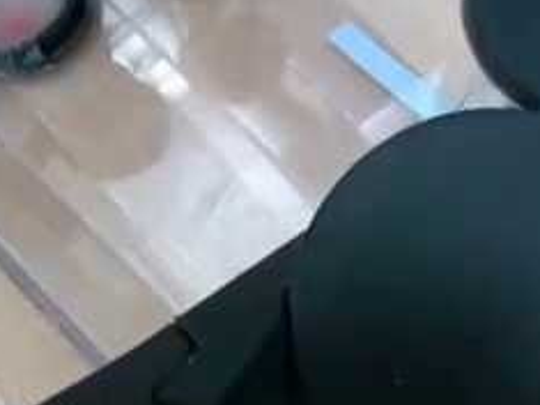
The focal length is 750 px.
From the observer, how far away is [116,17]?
9.48 inches

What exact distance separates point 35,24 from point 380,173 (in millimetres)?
171

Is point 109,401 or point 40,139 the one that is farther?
point 40,139

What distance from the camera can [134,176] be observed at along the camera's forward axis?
8.83 inches

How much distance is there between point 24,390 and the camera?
21.1 centimetres

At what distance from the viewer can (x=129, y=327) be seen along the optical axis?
21.2 centimetres

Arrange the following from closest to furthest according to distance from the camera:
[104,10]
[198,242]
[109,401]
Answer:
[109,401] < [198,242] < [104,10]

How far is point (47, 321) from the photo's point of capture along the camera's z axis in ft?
0.706

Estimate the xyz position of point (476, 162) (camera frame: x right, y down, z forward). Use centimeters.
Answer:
(2.3, -0.4, 8.0)

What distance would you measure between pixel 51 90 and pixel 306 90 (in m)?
0.075

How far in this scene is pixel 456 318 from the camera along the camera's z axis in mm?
76

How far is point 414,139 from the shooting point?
0.083m

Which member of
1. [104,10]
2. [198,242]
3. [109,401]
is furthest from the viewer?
[104,10]

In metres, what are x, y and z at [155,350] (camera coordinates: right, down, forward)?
(-0.010, 0.013, 0.073)

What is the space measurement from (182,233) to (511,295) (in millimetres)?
150

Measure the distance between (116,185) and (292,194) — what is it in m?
0.050

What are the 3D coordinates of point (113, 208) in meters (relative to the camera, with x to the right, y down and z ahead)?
(-0.042, 0.001, 0.222)

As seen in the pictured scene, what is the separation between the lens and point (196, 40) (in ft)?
0.772

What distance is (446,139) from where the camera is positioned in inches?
3.22

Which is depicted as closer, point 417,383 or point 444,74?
point 417,383

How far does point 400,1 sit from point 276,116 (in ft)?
0.180

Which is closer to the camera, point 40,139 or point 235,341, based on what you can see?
point 235,341

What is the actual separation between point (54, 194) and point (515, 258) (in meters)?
0.171
